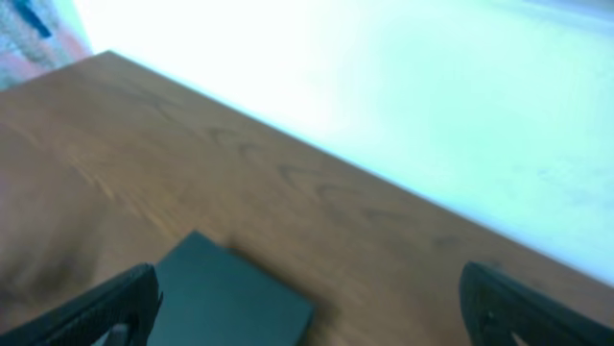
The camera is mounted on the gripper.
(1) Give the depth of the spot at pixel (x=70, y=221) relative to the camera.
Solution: About 53.1 cm.
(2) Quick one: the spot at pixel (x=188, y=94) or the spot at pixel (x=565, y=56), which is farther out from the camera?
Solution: The spot at pixel (x=188, y=94).
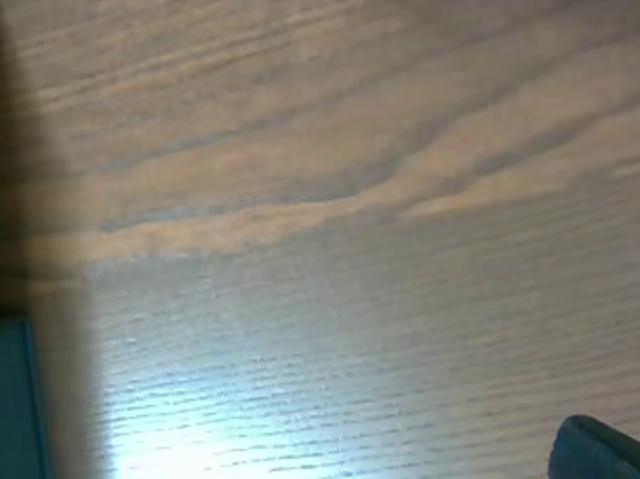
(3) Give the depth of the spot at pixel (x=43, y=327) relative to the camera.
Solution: About 27.8 cm.
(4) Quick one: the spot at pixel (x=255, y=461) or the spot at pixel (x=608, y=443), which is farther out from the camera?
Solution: The spot at pixel (x=255, y=461).
